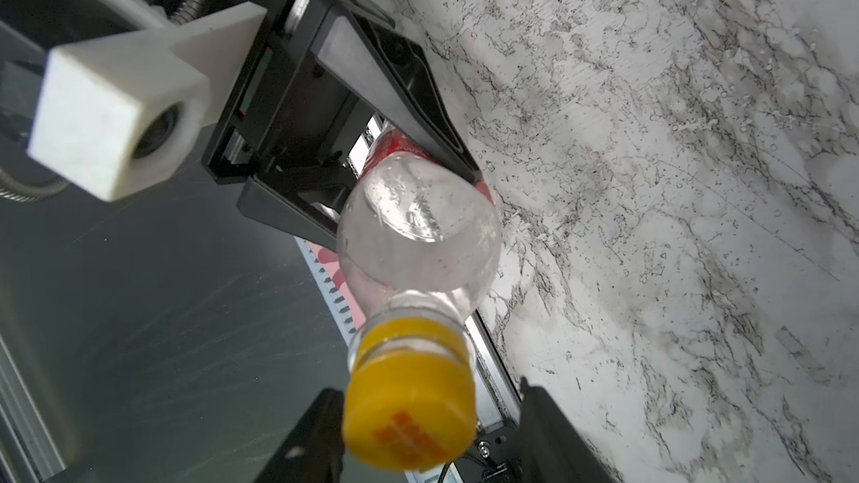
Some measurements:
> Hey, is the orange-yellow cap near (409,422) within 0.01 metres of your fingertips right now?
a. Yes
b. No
b
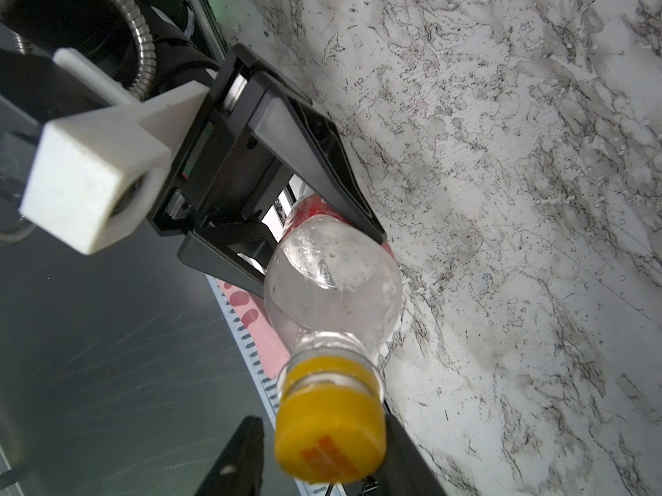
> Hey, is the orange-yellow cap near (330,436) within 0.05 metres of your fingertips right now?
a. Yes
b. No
a
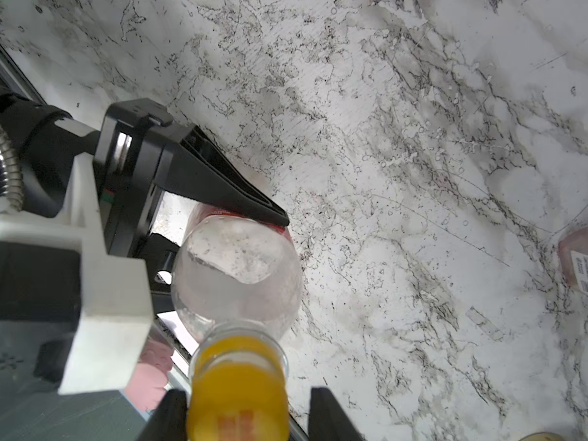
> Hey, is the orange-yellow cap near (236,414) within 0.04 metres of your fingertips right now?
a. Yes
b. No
a
